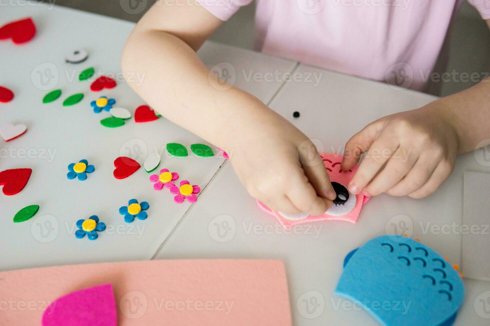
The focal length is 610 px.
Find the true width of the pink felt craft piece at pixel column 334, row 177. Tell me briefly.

roughly 7.5 centimeters

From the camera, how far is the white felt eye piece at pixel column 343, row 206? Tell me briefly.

About 47.4 centimeters.

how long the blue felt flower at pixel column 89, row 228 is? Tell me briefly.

It measures roughly 2.4 centimeters.

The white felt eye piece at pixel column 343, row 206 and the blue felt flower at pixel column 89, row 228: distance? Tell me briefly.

19.5 centimeters or so.

